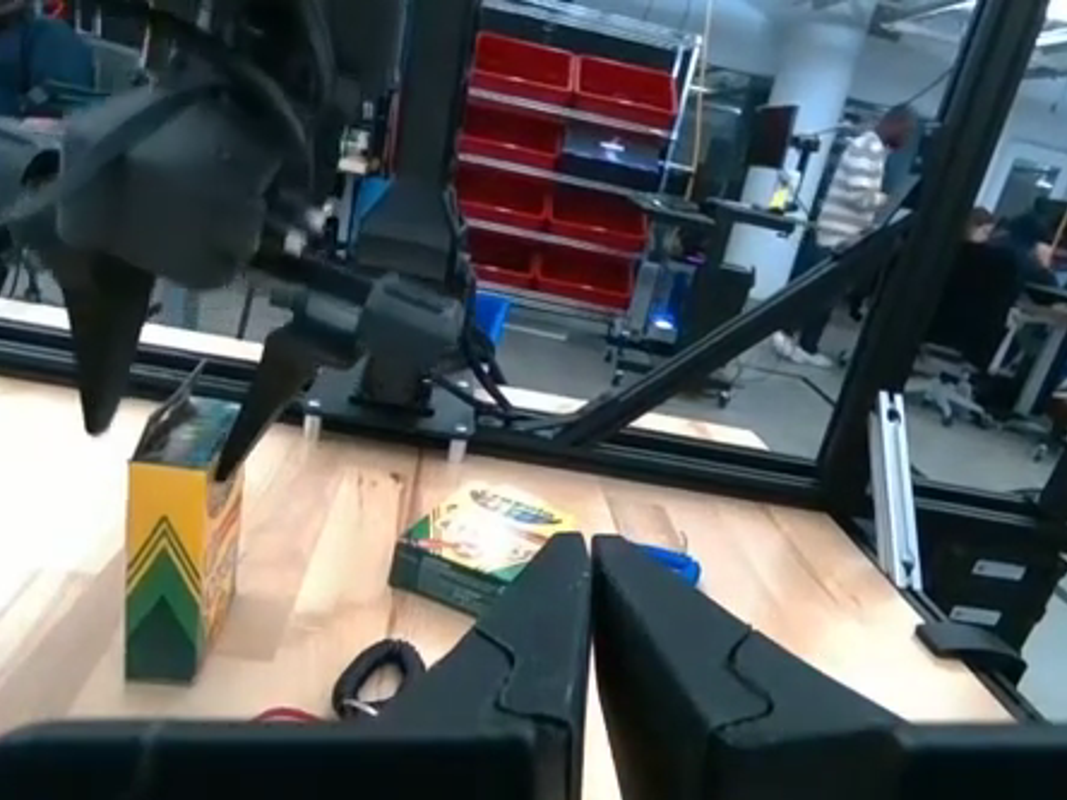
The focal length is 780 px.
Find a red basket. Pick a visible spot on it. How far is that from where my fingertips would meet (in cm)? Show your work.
Where the fingertips would meet: pixel (593, 575), depth ≈ 11.0 cm
Red basket: pixel (623, 92), depth ≈ 349.7 cm
Forward = object depth − fingertip depth = 349.7 − 11.0 = 338.7 cm
Right of the fingertips ≈ 45.3 cm
Down from the fingertips ≈ -158.4 cm
Distance = √(forward² + right² + down²) = √(338.7² + 45.3² + (-158.4)²) = 376.6 cm
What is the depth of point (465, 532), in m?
0.418
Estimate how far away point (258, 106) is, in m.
0.246
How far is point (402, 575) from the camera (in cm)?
40.4
